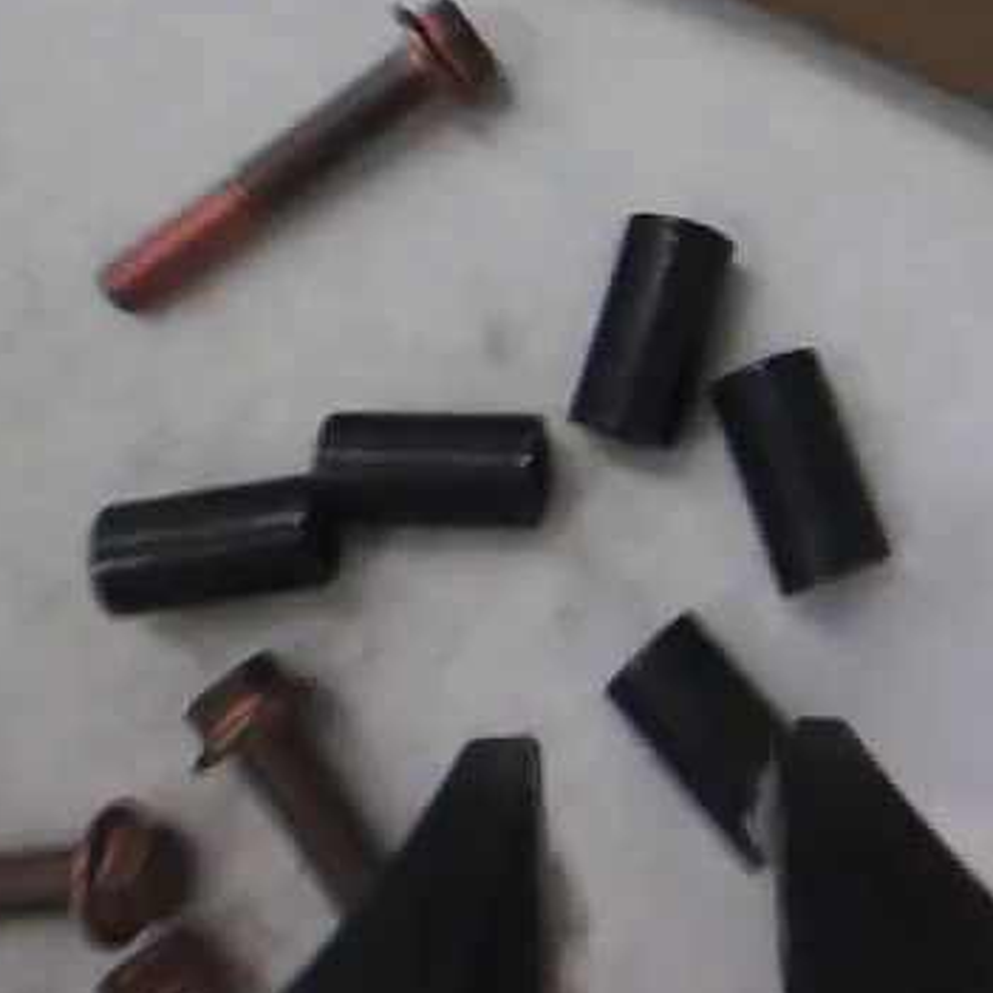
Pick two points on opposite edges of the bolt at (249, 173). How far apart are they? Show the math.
True size ~ 6.8 cm
Edges: (104, 267), (474, 30)
Size in pixels = sqrt((474 - 104)**2 + (267 - 30)**2) = 439 px
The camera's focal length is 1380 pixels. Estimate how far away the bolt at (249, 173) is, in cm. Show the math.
Distance = focal length * true size / size in pixels = 1380 * 6.8 / 439 = 21.4 cm
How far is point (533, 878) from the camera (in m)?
0.106
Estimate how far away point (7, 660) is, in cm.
21.2
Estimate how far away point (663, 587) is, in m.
0.204
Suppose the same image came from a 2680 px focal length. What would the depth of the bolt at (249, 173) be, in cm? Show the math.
Distance = focal length * true size / size in pixels = 2680 * 6.8 / 439 = 41.5 cm
